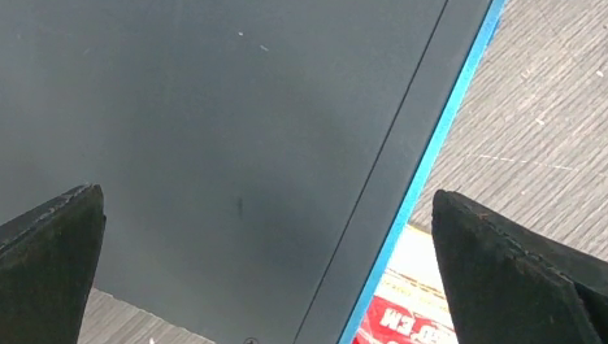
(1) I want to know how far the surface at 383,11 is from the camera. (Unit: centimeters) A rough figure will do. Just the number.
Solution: 21
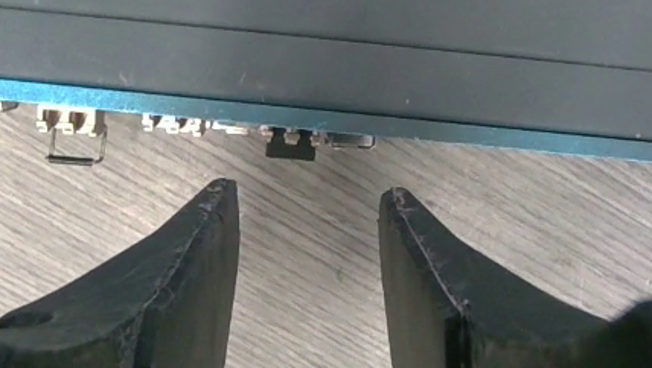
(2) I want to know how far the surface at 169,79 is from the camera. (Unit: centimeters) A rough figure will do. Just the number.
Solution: 14
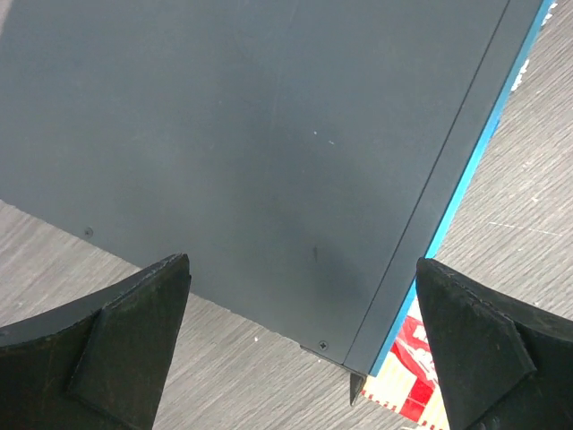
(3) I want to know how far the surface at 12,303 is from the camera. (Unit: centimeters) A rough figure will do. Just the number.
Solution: 30
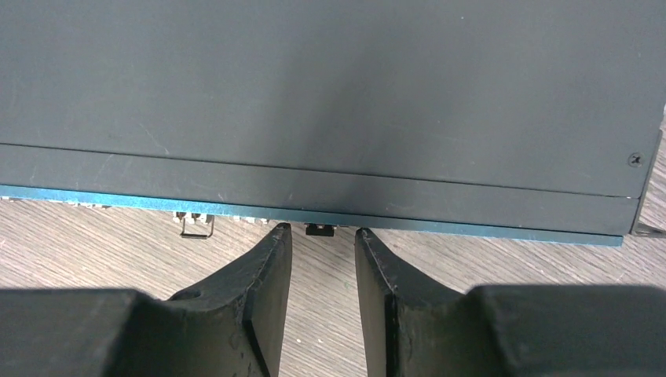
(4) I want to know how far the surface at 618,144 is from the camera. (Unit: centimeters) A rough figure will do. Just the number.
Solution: 12
